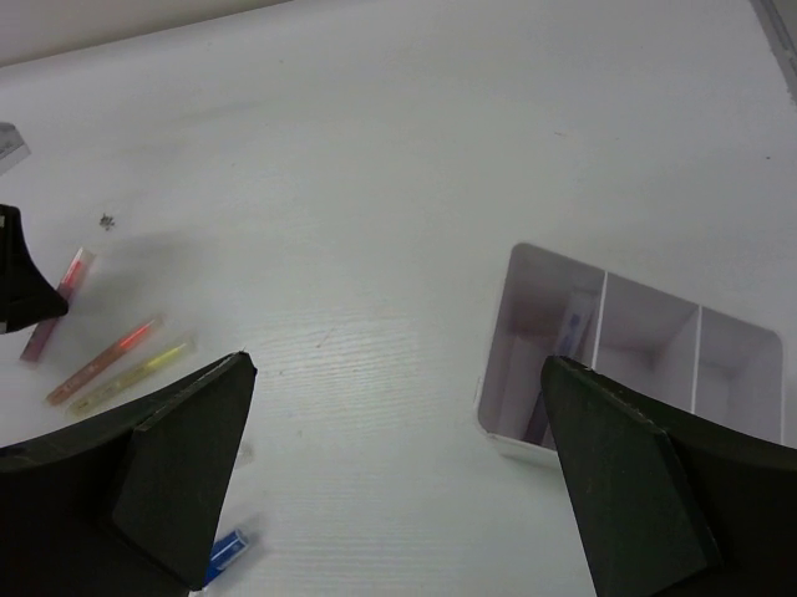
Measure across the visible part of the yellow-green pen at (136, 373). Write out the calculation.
Real size ~ 11.7 cm
Opposite edges: (72, 412), (192, 341)
Size in the image = sqrt((192 - 72)**2 + (412 - 341)**2) = 139 px
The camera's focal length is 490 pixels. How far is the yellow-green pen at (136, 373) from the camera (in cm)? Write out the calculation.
Distance = focal length * real size / size in the image = 490 * 11.7 / 139 = 41.2 cm
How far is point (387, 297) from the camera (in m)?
0.387
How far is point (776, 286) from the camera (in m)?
0.329
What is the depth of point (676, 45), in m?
0.417
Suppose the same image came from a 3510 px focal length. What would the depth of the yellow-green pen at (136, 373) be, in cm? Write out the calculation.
Distance = focal length * real size / size in the image = 3510 * 11.7 / 139 = 295.4 cm
